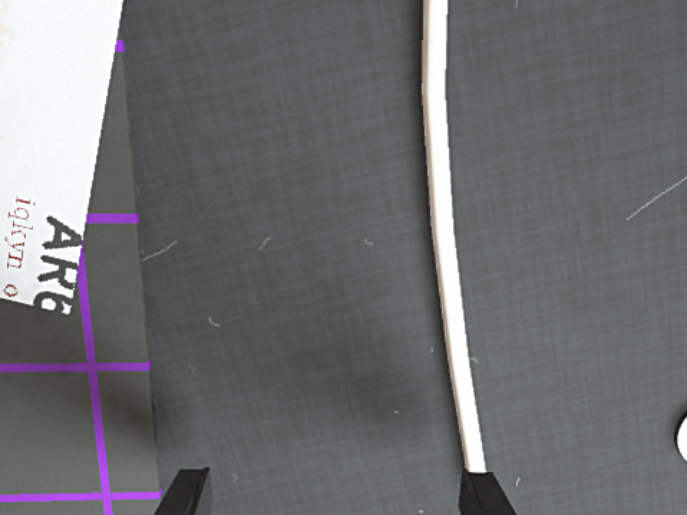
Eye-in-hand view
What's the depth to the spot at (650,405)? about 16.5 cm
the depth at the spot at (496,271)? about 15.2 cm
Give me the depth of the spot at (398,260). about 14.9 cm
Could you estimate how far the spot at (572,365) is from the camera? about 16.0 cm
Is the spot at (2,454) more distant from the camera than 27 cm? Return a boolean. false
